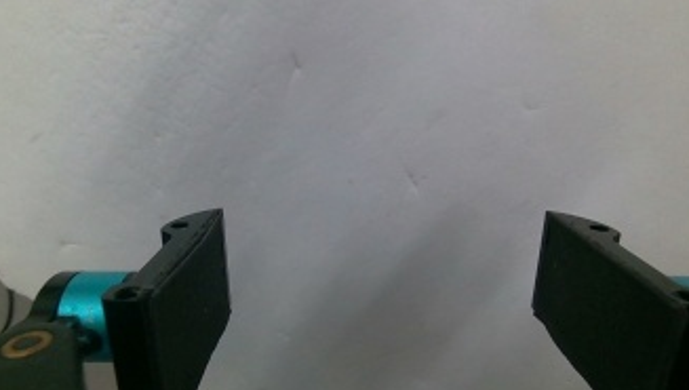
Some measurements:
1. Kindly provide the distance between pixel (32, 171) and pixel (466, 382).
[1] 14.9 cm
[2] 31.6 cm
1
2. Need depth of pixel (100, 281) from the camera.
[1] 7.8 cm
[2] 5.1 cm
1
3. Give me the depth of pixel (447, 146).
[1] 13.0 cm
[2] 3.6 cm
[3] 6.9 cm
1
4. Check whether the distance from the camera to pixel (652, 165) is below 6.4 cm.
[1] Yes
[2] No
2
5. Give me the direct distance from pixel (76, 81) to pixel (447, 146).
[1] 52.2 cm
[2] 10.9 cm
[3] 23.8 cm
2
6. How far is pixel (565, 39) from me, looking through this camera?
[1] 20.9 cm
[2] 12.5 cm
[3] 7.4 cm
2
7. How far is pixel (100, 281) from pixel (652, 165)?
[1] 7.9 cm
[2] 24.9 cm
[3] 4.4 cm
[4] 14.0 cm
4
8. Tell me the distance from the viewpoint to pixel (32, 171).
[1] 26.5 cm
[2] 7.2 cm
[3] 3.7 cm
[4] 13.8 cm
4
